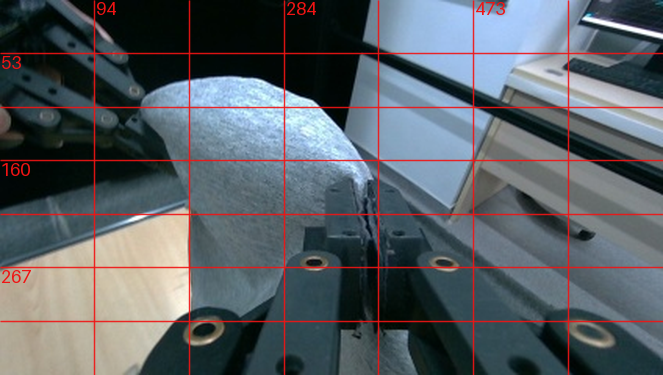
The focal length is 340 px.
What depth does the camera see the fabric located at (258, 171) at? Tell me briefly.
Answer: Roughly 0.12 metres from the viewpoint.
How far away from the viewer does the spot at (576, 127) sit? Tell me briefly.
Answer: Approximately 1.08 metres.
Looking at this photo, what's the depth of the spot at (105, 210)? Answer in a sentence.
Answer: It's roughly 1.40 metres from the lens.
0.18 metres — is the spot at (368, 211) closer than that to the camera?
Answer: yes
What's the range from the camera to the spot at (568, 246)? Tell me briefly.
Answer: 1.54 metres, roughly.
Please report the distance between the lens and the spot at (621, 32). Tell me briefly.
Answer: Somewhere near 1.17 metres.
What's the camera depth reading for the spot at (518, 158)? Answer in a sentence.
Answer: It's about 1.27 metres away.
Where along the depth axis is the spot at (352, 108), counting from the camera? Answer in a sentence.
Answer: The depth is 1.83 metres.
